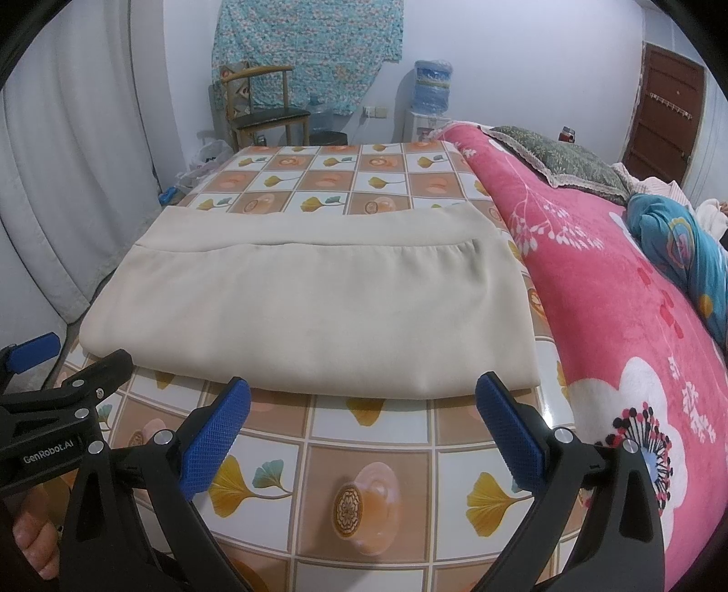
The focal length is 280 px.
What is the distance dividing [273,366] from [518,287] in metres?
0.229

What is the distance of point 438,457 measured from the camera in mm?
183

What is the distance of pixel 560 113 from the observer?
1.386m

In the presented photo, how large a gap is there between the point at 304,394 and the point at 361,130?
2046 millimetres

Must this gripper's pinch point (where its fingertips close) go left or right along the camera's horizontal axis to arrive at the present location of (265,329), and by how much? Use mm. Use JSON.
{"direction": "left", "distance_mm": 75}

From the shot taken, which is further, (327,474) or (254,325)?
(254,325)

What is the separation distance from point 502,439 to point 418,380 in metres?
0.122

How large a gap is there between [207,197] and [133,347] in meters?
0.346

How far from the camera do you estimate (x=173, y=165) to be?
53.81 inches

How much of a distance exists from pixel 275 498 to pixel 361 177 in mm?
502

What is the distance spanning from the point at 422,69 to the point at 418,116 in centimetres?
34.4

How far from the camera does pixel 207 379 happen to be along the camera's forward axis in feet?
0.660

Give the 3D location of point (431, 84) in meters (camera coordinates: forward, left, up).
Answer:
(1.338, -0.437, 1.377)

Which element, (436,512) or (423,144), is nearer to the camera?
(436,512)

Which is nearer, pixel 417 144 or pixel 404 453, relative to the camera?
pixel 404 453

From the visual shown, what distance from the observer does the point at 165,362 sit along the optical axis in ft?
0.654

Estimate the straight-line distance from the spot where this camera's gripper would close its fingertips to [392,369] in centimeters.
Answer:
7.4

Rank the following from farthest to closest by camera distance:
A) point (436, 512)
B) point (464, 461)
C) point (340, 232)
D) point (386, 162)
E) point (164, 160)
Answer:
point (164, 160) > point (386, 162) > point (340, 232) > point (464, 461) > point (436, 512)

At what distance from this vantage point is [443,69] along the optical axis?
124.5 centimetres

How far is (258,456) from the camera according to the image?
179mm

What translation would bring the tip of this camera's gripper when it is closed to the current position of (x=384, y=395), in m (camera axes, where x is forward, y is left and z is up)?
(0.072, -0.016, -0.033)

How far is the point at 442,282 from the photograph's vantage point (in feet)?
0.814

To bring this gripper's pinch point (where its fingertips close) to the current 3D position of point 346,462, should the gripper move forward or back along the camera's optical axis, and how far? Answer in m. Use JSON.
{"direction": "forward", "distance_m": 0.053}

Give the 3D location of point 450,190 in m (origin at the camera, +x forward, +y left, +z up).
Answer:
(0.457, -0.159, 0.201)

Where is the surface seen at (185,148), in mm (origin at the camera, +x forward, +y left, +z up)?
(1337, 1124, 983)

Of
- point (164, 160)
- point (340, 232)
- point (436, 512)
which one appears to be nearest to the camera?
point (436, 512)

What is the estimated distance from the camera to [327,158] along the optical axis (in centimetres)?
55.6
